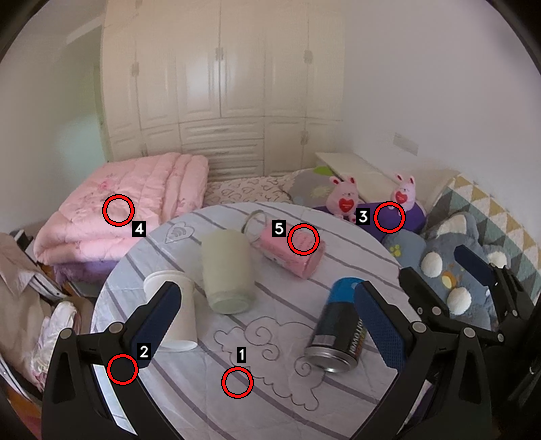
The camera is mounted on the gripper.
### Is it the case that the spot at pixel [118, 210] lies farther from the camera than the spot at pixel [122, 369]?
yes

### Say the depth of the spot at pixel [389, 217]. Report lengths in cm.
approx. 73.2 cm

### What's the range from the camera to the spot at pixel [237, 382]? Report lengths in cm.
approx. 18.7 cm

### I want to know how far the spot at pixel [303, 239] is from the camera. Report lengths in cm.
approx. 30.6 cm

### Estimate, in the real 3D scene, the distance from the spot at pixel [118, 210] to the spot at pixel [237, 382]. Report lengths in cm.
approx. 87.8 cm

